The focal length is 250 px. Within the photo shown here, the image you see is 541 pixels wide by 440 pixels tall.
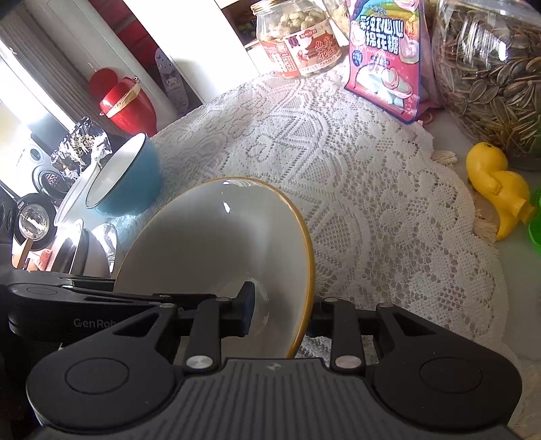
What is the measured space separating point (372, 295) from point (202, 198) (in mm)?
125

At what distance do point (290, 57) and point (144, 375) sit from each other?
401 millimetres

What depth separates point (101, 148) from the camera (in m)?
0.39

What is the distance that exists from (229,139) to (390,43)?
0.788 ft

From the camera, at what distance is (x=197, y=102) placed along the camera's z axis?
5.467ft

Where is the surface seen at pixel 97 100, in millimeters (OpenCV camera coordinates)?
(-1087, -789, 1121)

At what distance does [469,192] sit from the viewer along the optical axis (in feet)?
0.47

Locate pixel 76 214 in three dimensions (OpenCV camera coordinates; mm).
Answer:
(-332, -24, 328)

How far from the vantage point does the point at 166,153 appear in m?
0.41

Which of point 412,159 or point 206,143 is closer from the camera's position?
point 412,159

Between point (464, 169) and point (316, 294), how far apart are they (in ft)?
0.52

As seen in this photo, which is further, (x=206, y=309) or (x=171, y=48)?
(x=171, y=48)

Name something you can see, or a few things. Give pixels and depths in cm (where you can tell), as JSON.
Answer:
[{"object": "red pot", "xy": [125, 102], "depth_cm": 109.0}, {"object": "yellow duck toy", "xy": [497, 190]}]

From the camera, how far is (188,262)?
0.551 feet

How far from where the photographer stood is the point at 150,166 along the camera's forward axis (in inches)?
11.85

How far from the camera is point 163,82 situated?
1.55 metres

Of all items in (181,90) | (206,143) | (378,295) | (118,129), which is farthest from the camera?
(181,90)

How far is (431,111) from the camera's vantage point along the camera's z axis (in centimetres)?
20.4
